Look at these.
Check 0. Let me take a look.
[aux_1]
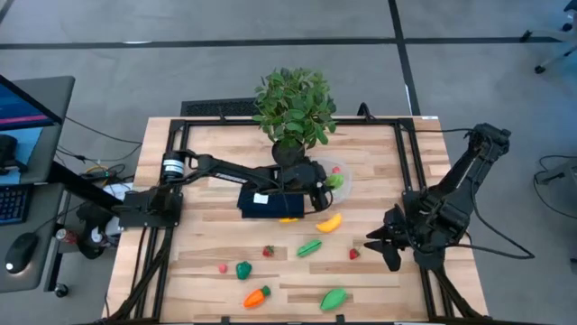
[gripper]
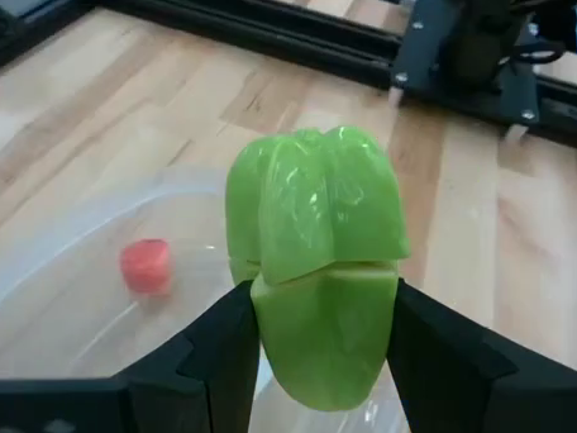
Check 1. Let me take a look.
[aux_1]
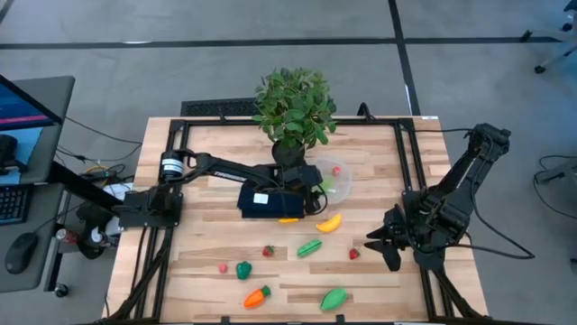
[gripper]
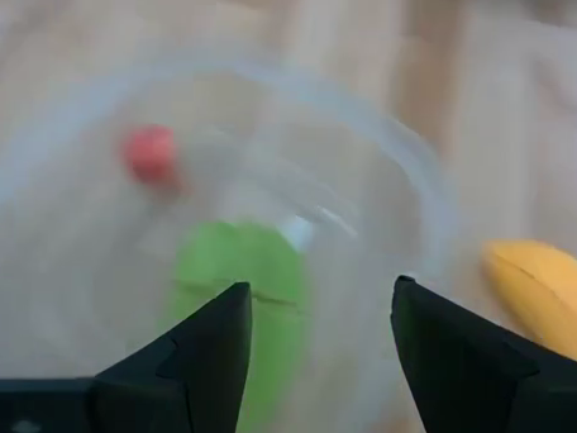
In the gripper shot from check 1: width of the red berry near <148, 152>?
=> 2.4 centimetres
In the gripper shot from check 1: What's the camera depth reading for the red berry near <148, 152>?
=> 19.1 centimetres
